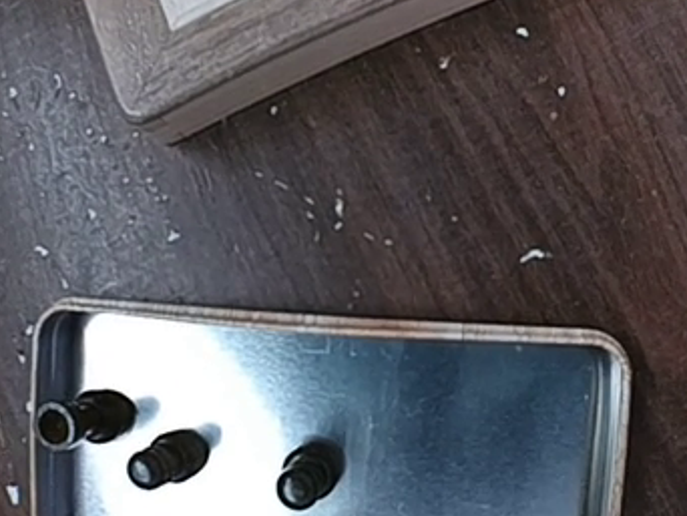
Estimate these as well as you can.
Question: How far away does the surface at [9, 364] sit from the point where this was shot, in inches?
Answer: 7.9

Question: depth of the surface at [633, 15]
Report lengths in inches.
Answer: 7.3

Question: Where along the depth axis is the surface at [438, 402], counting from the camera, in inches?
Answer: 7.2

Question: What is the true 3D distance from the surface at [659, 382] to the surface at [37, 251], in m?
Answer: 0.192

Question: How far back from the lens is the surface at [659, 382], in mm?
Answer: 176

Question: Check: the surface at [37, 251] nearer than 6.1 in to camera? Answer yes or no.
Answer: No.

